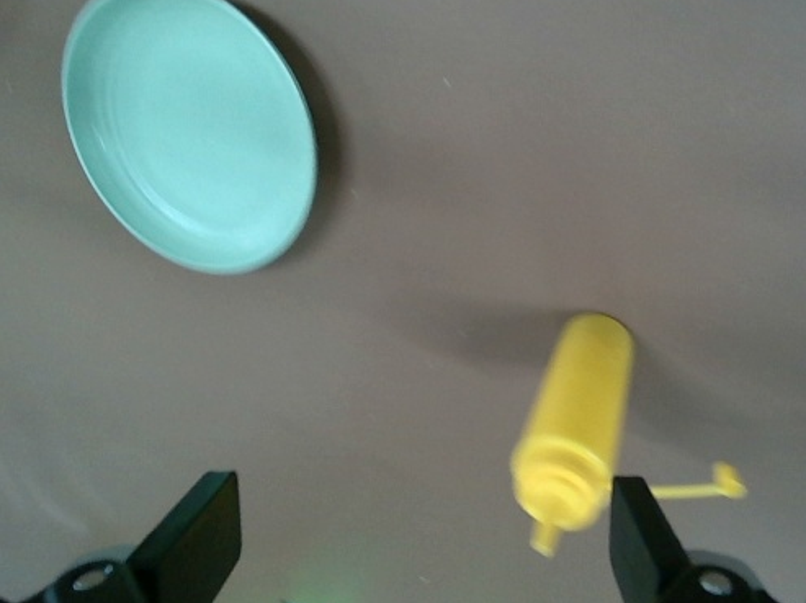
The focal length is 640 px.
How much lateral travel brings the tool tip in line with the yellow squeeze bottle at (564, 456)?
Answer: For the yellow squeeze bottle at (564, 456): 55 millimetres right.
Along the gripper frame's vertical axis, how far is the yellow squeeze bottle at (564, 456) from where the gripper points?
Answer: The TCP, moving up or down in the gripper frame to center on the yellow squeeze bottle at (564, 456), needs to go 49 millimetres down.
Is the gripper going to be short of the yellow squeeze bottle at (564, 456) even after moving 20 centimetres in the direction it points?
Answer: No
